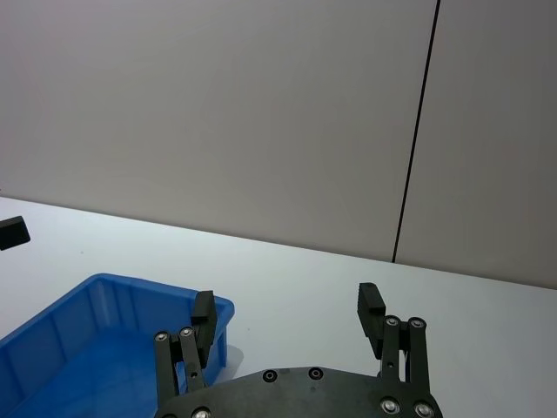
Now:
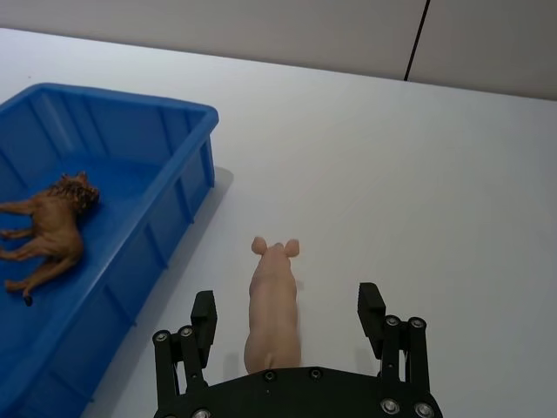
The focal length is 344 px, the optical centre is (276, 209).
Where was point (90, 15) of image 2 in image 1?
[139, 202]
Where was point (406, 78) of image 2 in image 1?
[393, 260]
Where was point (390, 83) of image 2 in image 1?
[380, 264]
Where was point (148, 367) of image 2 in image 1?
out of view
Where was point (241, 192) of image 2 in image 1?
[249, 371]
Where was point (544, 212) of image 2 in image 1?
[526, 401]
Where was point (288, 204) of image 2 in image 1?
hidden
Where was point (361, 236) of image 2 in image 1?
out of view
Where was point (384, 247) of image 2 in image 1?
out of view
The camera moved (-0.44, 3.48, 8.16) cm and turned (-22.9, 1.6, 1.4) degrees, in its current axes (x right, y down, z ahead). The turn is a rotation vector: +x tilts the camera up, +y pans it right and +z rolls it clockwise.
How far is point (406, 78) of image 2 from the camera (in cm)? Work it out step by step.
In image 1: (393, 260)
Lens distortion: small
Without the rotation = (393, 260) rotated by (22.9, -1.6, -1.4) degrees = (384, 118)
Disparity in y = 118 - 78 = 40 px
Pixels from centre = 118 - 209 = -91 px
Depth = (focal length * move down - pixels from centre * move ahead) / disparity = (344 * 3.48 - (-91) * 8.16) / 40 = (1197.12 - (-742.56)) / 40 = 1939.68 / 40 = 48.5 cm
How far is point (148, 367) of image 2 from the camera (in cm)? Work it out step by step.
In image 1: out of view, so can't triangulate
Depth: about 21.2 cm
